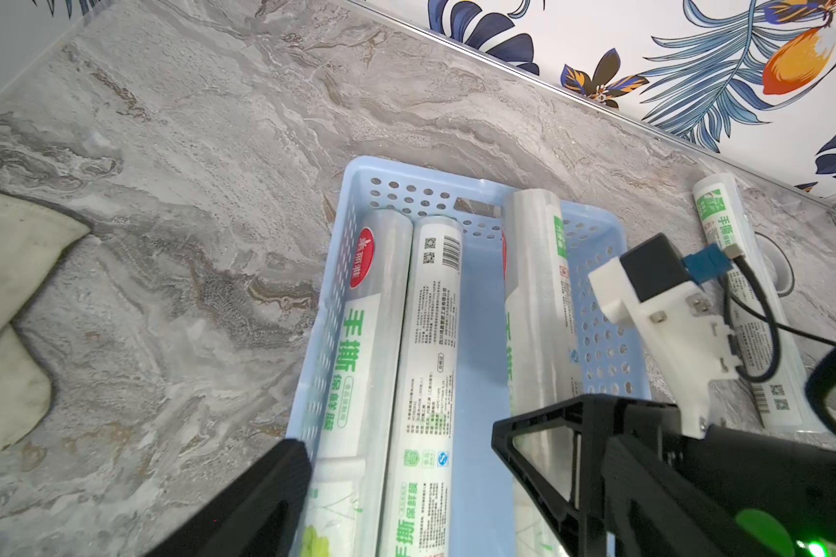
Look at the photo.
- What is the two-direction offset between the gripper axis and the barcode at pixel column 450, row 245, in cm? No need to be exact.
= 1 left, 2 down
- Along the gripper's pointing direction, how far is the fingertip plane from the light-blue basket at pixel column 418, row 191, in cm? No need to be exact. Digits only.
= 21
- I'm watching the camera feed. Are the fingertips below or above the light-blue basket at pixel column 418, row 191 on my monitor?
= Below
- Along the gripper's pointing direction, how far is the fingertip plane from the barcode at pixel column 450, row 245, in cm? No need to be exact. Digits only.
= 20
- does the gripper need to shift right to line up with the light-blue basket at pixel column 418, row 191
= No
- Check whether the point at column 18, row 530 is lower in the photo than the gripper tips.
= Yes
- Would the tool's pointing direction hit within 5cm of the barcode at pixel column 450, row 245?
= Yes
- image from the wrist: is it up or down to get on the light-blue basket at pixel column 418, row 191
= up
